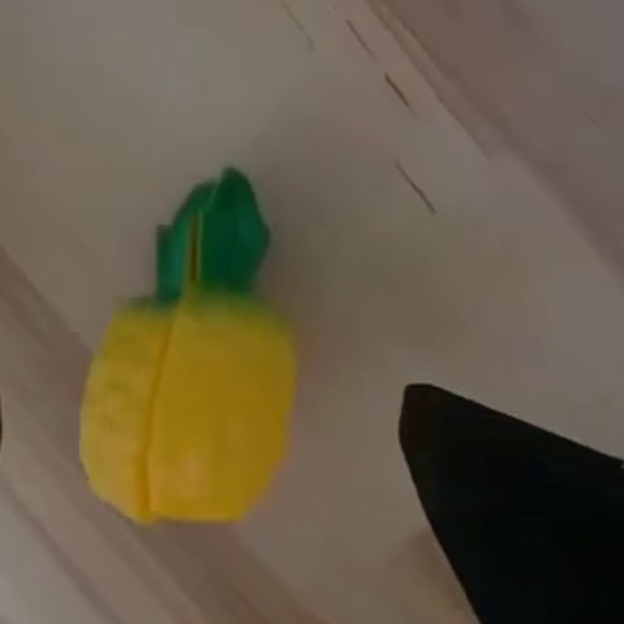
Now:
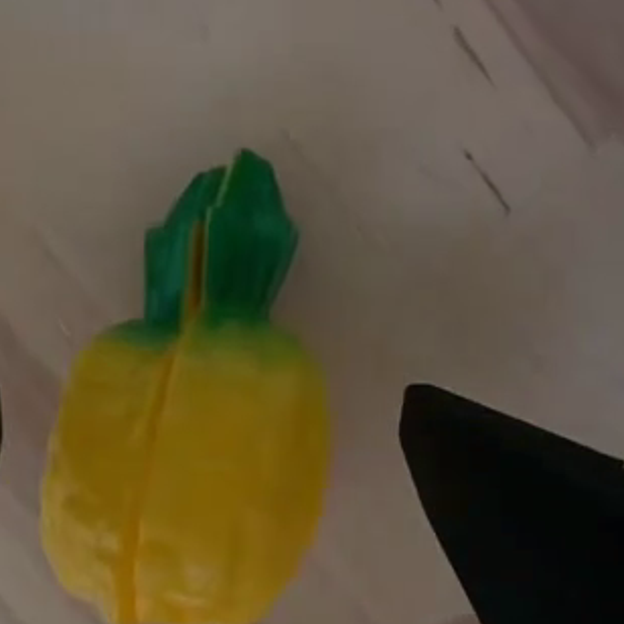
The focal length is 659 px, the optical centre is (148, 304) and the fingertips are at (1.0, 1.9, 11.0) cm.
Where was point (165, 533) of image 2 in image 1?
[171, 447]
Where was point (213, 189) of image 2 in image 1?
[206, 197]
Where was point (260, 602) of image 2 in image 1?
[244, 500]
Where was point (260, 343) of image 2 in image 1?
[242, 311]
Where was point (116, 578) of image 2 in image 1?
[136, 476]
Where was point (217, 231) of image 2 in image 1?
[208, 230]
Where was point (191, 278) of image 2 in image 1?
[189, 262]
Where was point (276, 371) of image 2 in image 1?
[255, 329]
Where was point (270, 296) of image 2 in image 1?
[250, 276]
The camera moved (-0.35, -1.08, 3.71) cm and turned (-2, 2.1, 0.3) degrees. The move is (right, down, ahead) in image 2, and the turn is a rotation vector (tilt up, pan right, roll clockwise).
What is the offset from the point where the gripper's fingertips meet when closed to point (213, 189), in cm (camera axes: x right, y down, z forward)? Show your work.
In image 1: (206, 197)
Lens distortion: small
Corrected for the turn = (206, 197) rotated by (2, -2.1, -0.3) degrees = (181, 173)
Disparity in x = 181 − 213 = -32 px
Pixels from centre = 181 − 148 = 33 px
Depth = (focal length × move right − pixels from centre × move ahead) ÷ disparity = (659 × (-0.35) − 33 × 3.71) ÷ (-32) = (-230.65 − 122.43) ÷ (-32) = -353.08 ÷ (-32) = 11.0 cm
Right of the camera = (x − centre x) × depth ÷ focal length = (213 − 148) × 11.0 ÷ 659 = 1.1 cm
Down from the camera = (y − centre y) × depth ÷ focal length = (189 − 304) × 11.0 ÷ 659 = -1.9 cm
Offset = (right, down, depth) − fingertips = (1.1, -1.9, 11.0) − (1.0, 1.9, 11.0) = (0.1, -3.8, 0.0) cm
Between the fingers? no
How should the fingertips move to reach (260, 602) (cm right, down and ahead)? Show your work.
In image 1: (244, 500)
Lens distortion: small
Corrected for the turn = (244, 500) rotated by (2, -2.1, -0.3) degrees = (220, 474)
Disparity in y = 474 − 602 = -128 px
Pixels from centre = 474 − 304 = 170 px
Depth = (focal length × move down − pixels from centre × move ahead) ÷ disparity = (659 × (-1.08) − 170 × 3.71) ÷ (-128) = (-711.72 − 630.7) ÷ (-128) = -1342.42 ÷ (-128) = 10.5 cm
Right of the camera = (x − centre x) × depth ÷ focal length = (260 − 148) × 10.5 ÷ 659 = 1.8 cm
Down from the camera = (y − centre y) × depth ÷ focal length = (602 − 304) × 10.5 ÷ 659 = 4.7 cm
Offset = (right, down, depth) − fingertips = (1.8, 4.7, 10.5) − (1.0, 1.9, 11.0) = (0.8, 2.8, -0.5) cm
Between the fingers? no
